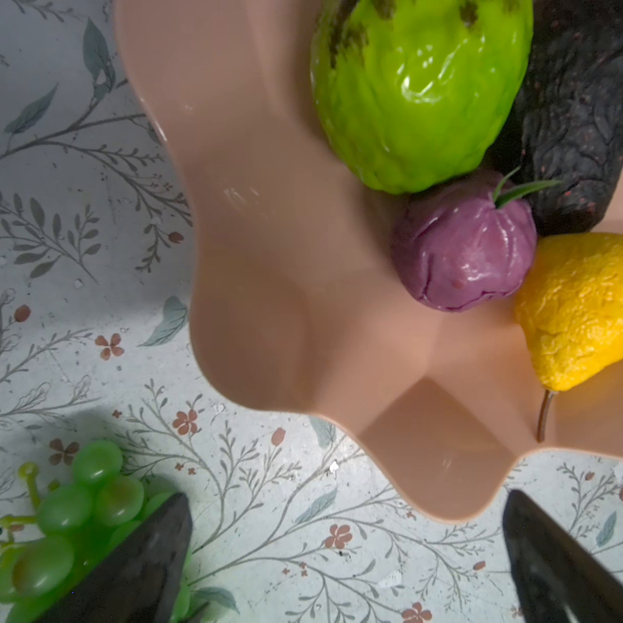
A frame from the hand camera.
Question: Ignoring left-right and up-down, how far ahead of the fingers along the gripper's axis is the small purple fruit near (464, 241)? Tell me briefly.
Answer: 2.4 inches along the approach axis.

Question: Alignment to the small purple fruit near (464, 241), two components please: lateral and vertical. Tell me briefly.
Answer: Go 1.7 inches to the right and 2.0 inches up.

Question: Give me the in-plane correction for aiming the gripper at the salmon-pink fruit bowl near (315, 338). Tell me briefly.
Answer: Approximately 0.5 inches to the left and 0.6 inches up.

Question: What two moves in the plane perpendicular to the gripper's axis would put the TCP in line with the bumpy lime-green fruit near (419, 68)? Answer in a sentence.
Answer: Move the gripper 0.8 inches to the right and 4.0 inches up.

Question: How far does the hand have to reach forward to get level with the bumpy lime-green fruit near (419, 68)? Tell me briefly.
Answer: Close to 2.1 inches.

